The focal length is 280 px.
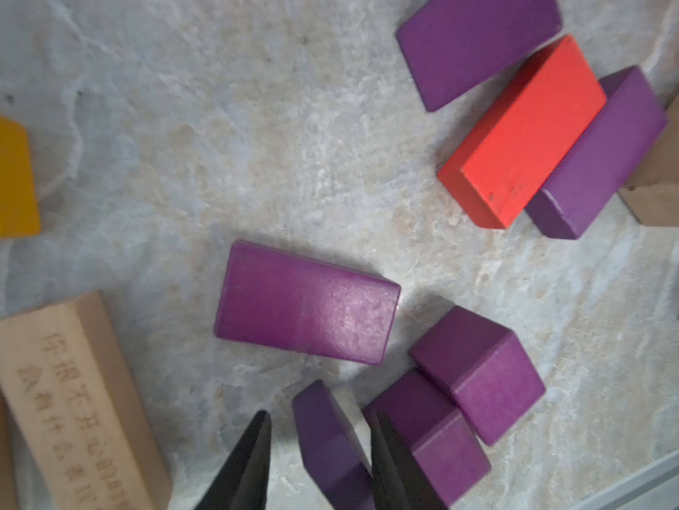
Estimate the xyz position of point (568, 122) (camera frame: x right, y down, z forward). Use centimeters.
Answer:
(8.2, -4.5, 10.9)

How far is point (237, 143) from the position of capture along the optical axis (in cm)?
9.2

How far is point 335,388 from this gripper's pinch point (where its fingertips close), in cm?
1.9

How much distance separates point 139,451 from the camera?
87 millimetres

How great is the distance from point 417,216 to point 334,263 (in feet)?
0.122

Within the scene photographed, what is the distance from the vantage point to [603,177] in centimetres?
11.8

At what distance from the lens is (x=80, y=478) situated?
81mm

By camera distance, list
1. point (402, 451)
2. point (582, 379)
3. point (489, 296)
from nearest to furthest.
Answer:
point (402, 451) → point (489, 296) → point (582, 379)

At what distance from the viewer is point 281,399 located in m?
0.108

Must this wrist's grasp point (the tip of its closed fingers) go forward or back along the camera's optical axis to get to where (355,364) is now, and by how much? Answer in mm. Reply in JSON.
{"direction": "forward", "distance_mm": 21}

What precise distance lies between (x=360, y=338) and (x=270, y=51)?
9.3 centimetres

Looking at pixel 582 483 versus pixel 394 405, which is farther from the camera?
pixel 582 483

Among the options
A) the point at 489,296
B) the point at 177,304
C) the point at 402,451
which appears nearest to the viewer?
the point at 402,451

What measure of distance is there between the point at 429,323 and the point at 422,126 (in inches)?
2.89

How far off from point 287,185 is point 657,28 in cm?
17.4

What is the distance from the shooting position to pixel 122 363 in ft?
0.292

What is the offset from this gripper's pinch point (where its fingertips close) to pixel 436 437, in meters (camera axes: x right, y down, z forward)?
(0.038, 0.005, 0.001)

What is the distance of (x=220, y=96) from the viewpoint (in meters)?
0.089

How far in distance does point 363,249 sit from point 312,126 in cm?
4.5

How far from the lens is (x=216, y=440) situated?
10.3 centimetres

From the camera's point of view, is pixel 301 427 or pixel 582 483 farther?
pixel 582 483

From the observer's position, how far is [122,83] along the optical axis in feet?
0.267

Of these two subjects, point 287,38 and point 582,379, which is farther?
point 582,379

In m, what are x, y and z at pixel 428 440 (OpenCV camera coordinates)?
(0.029, 0.057, 0.096)

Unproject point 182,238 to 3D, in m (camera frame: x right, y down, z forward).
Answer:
(-0.052, -0.005, 0.091)

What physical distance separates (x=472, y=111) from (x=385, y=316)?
8.2 centimetres

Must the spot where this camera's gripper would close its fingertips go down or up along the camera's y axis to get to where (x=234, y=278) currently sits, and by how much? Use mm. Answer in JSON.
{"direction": "up", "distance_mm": 45}
